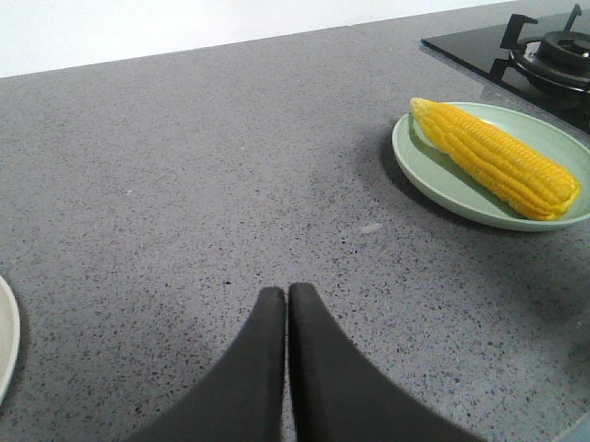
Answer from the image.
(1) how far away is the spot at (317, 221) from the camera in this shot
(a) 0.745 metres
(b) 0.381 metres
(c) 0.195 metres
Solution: b
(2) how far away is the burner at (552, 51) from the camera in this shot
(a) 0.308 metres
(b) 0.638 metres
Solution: b
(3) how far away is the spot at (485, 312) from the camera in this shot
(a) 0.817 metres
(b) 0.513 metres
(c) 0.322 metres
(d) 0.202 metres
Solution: c
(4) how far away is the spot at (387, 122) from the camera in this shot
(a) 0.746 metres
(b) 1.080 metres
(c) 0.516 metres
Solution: c
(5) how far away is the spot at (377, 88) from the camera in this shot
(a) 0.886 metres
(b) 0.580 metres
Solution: b
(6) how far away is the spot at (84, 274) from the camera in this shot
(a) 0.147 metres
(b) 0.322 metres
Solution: b
